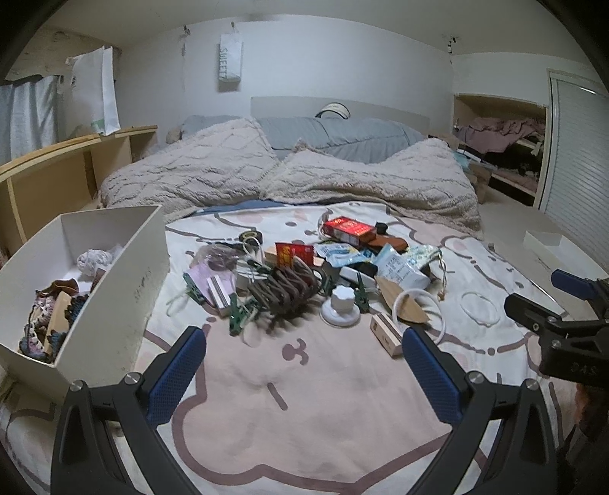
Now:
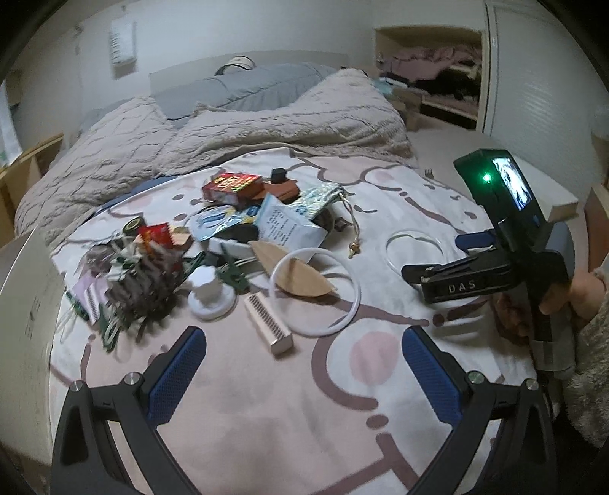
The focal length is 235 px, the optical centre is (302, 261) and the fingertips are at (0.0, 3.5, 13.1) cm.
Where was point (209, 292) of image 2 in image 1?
[348, 305]
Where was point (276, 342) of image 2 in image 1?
[398, 347]
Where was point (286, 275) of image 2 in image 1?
[400, 305]
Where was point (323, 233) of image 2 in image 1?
[428, 281]
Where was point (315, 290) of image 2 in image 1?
[417, 319]
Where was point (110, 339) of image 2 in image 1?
[241, 324]
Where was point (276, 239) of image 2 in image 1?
[393, 279]
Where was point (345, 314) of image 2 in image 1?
[435, 337]
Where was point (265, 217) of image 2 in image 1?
[384, 261]
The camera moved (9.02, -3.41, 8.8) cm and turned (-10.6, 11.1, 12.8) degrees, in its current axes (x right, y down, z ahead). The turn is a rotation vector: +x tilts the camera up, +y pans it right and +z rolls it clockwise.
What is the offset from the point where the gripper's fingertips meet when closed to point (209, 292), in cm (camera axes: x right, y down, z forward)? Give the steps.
Match in image 1: (348, 305)
Lens distortion: too large to triangulate
Estimated depth ≈ 20.2 cm
Right of the camera ≈ -8.5 cm
Down from the camera ≈ 2.8 cm
Offset = (right, down, depth) - fingertips = (-8.5, 2.8, 20.2) - (0.0, 3.5, 13.1) = (-8.5, -0.7, 7.1) cm
Between the fingers? no
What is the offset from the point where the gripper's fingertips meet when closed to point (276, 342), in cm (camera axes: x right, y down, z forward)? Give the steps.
Match in image 1: (398, 347)
Lens distortion: too large to triangulate
Estimated depth ≈ 16.6 cm
Right of the camera ≈ -1.9 cm
Down from the camera ≈ 6.0 cm
Offset = (right, down, depth) - fingertips = (-1.9, 6.0, 16.6) - (0.0, 3.5, 13.1) = (-1.9, 2.5, 3.5) cm
Between the fingers? no
